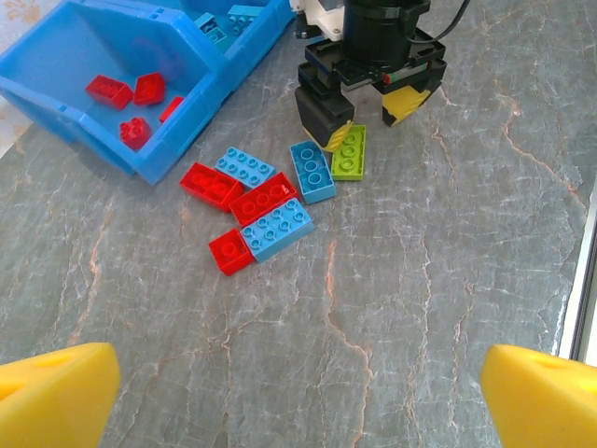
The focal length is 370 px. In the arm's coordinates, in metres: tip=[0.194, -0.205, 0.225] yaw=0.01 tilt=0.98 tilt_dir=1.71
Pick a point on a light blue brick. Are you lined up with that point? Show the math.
Light blue brick: pixel (289, 223)
Spot straight below the gripper: (357, 406)
Error right in the image ≈ -0.048 m
Error up in the image ≈ 0.152 m
Image right, in the arm's axes = (cos(yaw), sin(yaw)) = (cos(0.01), sin(0.01)) = (1.000, 0.010)
Image up, in the arm's axes = (-sin(yaw), cos(yaw)) = (-0.010, 1.000)
Move = error right * image right + error up * image up = -0.048 * (1.000, 0.010) + 0.152 * (-0.010, 1.000) = (-0.050, 0.152) m
Goal = tip + move = (0.194, -0.205) + (-0.050, 0.152) = (0.144, -0.053) m
Distance to move = sqrt((-0.050)^2 + 0.152^2) = 0.160 m
Lined up (within 0.02 m)? 0.160 >= 0.02, so no
